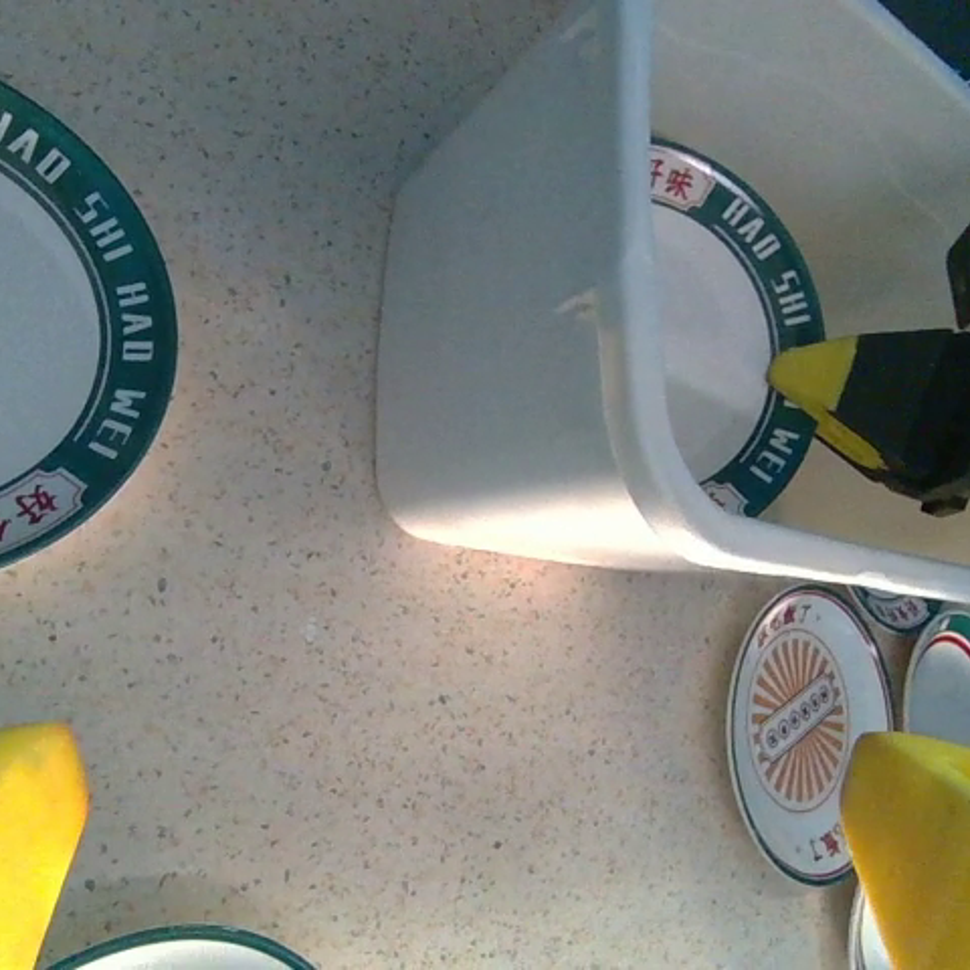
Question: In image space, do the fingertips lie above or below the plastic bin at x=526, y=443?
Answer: The fingertips appear below the plastic bin at x=526, y=443 in the photo.

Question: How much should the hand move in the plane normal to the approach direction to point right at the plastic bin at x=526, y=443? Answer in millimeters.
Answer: You'd move 20 mm right and 29 mm down.

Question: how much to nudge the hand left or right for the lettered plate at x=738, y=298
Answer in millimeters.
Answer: About 128 mm right.

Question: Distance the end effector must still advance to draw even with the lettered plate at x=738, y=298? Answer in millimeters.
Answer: That'd be 298 mm.

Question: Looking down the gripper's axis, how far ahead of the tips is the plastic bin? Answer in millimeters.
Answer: 160 mm along the approach axis.

